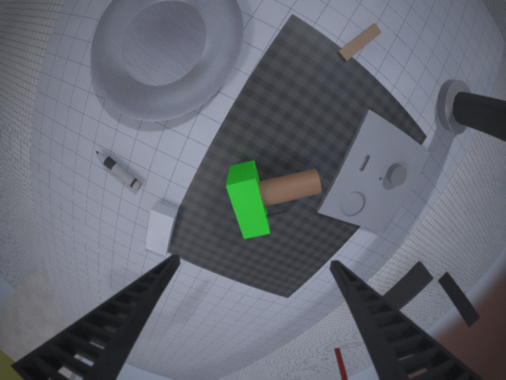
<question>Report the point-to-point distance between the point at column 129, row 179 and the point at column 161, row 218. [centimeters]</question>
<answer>7.2</answer>
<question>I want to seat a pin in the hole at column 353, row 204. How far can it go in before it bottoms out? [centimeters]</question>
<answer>0.4</answer>
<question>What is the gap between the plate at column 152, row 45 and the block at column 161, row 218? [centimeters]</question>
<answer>11.9</answer>
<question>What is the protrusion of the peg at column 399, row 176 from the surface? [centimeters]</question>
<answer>1.3</answer>
